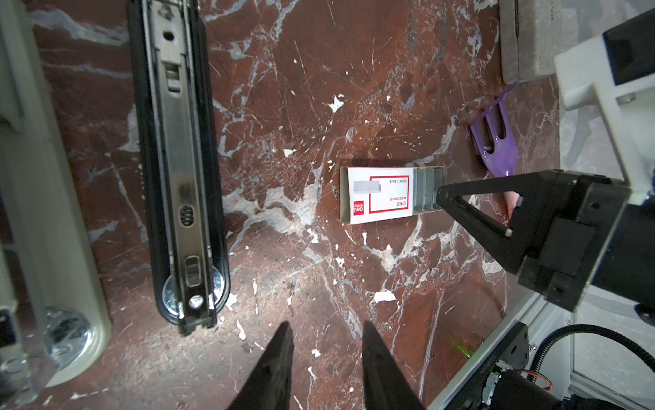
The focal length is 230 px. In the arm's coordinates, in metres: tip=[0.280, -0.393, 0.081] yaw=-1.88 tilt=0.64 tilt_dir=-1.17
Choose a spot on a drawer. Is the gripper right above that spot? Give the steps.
Drawer: pixel (426, 191)
Where the gripper would land: (272, 278)
Gap right in the image: about 0.140 m
Gap up in the image: about 0.054 m
Image right, in the arm's axes = (cos(yaw), sin(yaw)) = (cos(-1.88), sin(-1.88)) = (-0.304, -0.953)
Image up, in the arm's axes = (-sin(yaw), cos(yaw)) = (0.953, -0.304)
Move = gap right * image right + gap up * image up = 0.140 * (-0.304, -0.953) + 0.054 * (0.953, -0.304) = (0.009, -0.150) m
New position = tip + move = (0.280, -0.393) + (0.009, -0.150) = (0.289, -0.543) m
Length of the move = sqrt(0.009^2 + (-0.150)^2) = 0.150 m
Lined up (within 0.02 m)? 0.150 >= 0.02, so no
